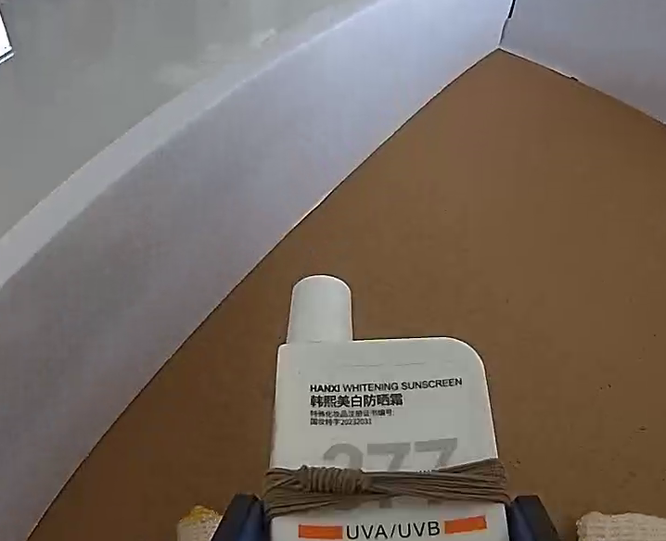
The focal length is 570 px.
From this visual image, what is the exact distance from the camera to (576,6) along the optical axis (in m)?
0.394

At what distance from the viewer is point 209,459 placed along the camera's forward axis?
0.226m

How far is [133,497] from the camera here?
215mm

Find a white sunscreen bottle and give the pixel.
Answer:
(386, 509)

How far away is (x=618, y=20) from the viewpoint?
38.0 centimetres

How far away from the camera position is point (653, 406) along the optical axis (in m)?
0.238

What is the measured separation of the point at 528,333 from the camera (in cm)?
26.4

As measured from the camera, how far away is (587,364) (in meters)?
0.253

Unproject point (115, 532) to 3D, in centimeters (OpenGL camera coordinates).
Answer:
(-9.2, -10.3, -20.6)

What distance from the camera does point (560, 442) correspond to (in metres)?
0.227

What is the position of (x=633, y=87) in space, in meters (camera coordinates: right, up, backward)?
(0.237, 0.158, -0.406)

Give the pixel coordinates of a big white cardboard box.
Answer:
[98,204]
